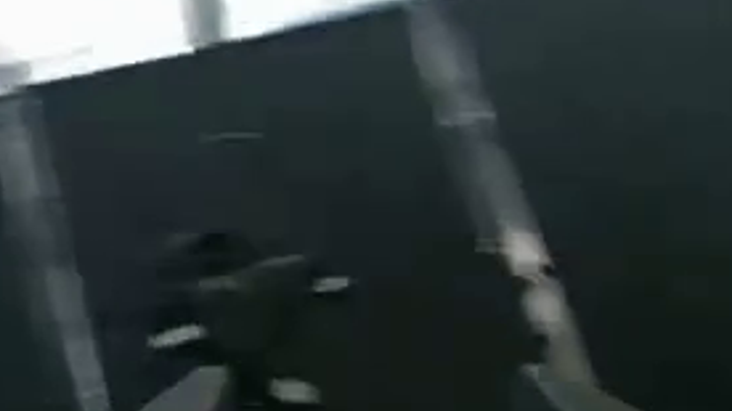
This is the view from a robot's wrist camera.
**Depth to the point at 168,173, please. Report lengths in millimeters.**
Around 1701 mm.

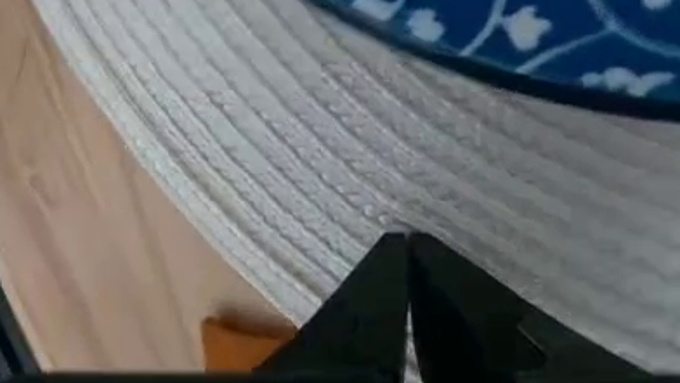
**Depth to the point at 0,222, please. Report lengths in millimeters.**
Around 144 mm.

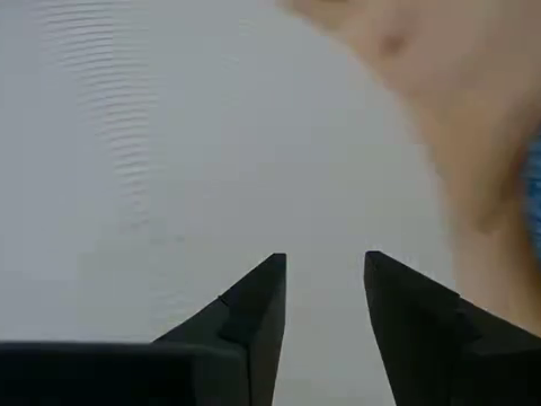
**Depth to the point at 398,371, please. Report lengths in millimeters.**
Around 80 mm.

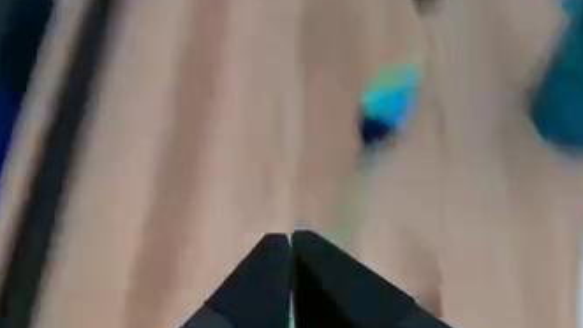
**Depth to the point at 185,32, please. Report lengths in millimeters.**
Around 415 mm.

